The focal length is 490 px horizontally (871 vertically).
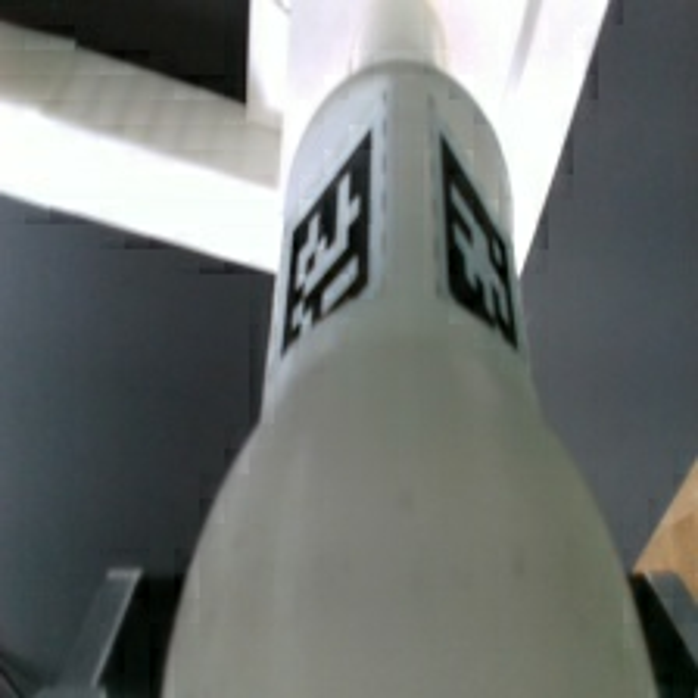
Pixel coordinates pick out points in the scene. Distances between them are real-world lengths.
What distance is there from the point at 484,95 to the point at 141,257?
0.148 meters

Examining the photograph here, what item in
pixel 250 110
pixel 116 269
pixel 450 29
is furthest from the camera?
pixel 116 269

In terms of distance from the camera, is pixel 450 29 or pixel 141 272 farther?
pixel 141 272

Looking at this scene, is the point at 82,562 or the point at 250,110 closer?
the point at 250,110

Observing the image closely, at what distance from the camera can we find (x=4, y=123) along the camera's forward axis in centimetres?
16.1

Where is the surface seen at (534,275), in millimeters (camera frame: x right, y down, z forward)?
(83, -17, 226)

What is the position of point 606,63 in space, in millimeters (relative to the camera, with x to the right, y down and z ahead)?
(96, -60, 189)

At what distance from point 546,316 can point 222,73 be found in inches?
6.21

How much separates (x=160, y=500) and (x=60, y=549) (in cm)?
7.0

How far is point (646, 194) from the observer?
21.1 cm

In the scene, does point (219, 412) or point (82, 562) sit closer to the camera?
point (219, 412)

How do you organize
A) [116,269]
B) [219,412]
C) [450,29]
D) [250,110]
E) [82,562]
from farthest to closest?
[82,562]
[219,412]
[116,269]
[250,110]
[450,29]

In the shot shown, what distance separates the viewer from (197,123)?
0.581ft

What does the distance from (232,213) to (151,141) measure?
0.095 feet

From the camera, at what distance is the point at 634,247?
0.222 meters

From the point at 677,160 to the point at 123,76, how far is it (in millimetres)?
221

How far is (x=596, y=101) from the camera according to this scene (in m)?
0.195

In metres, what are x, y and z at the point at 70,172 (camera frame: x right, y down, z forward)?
(-0.096, -0.032, 0.167)

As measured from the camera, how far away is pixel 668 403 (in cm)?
26.0

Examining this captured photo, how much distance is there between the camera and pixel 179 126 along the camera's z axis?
0.173 m

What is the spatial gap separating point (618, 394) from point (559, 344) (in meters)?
0.042

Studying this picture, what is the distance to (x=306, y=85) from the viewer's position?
0.167 metres

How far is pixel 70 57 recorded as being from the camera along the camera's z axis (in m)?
0.177
